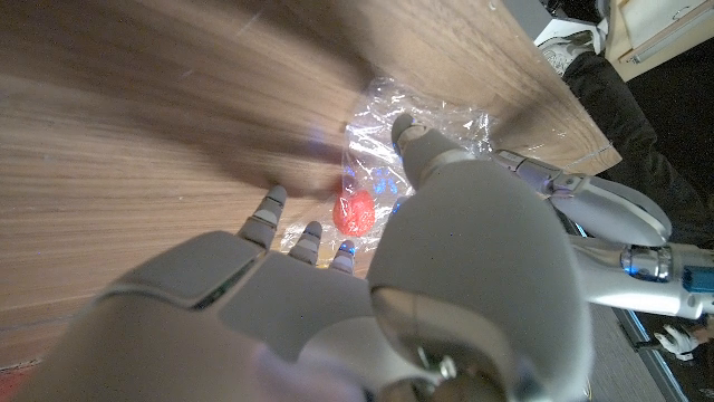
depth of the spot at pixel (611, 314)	134.3 cm
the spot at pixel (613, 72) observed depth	103.2 cm
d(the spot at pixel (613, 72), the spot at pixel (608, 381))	148.5 cm
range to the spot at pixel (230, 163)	15.7 cm
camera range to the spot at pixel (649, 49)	103.3 cm
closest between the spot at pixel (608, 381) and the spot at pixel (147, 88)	the spot at pixel (147, 88)
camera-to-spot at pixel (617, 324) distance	132.5 cm
